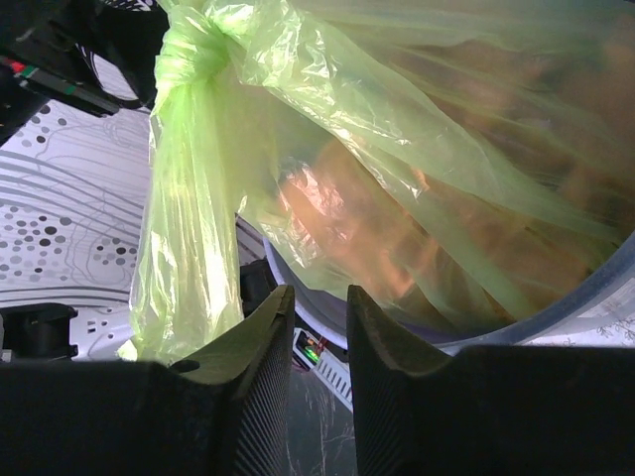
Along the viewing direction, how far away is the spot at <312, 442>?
559 millimeters
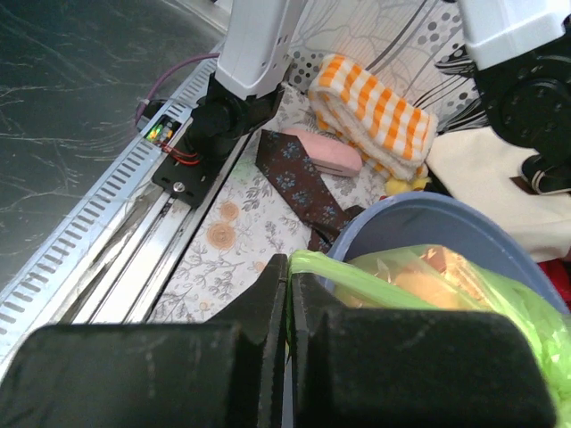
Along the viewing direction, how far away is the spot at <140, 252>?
409 millimeters
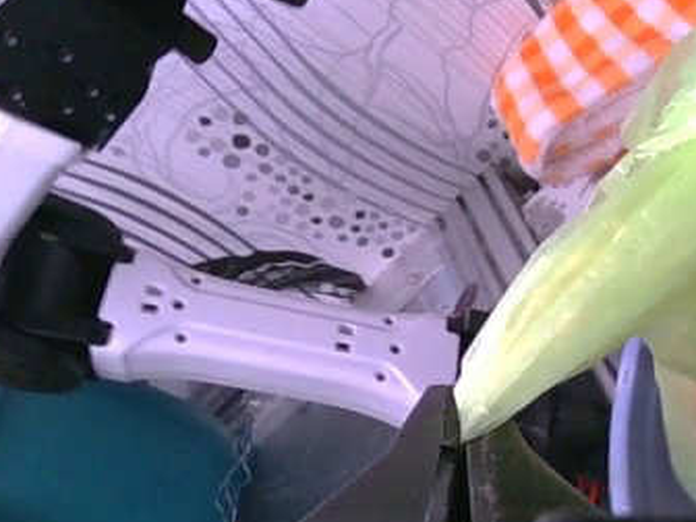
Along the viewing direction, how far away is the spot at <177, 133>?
725 millimeters
